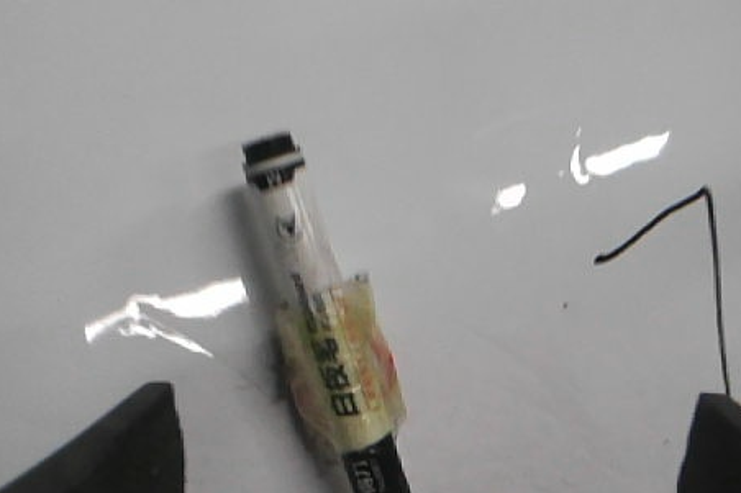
> What forward advance puts the fingertips level with the marker at (345,380)?
~7.6 cm
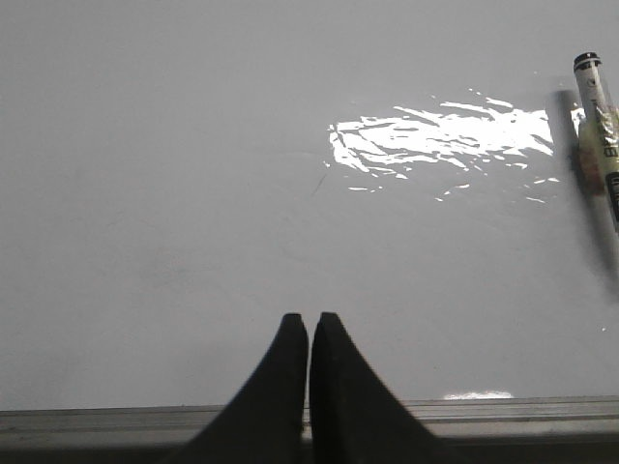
> What forward advance puts the fingertips level with the marker at (601,111)?
~18.3 cm
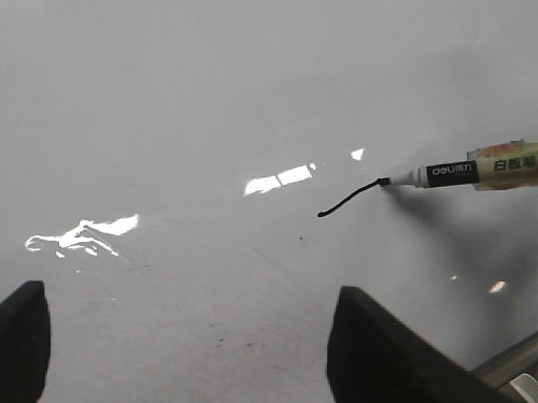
> What forward advance puts the fingertips level with the marker at (500,166)?
~18.6 cm
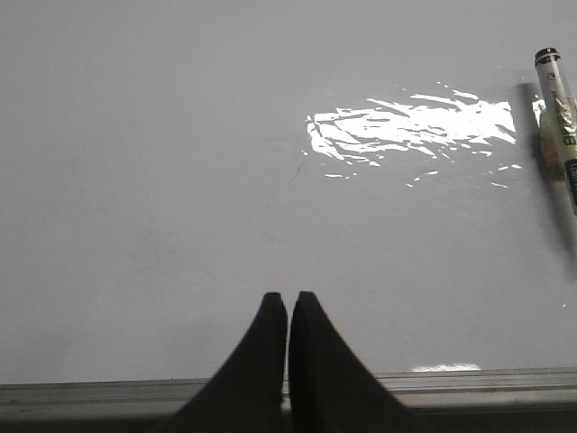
> What forward advance puts the fingertips level with the marker at (562,115)?
~17.8 cm
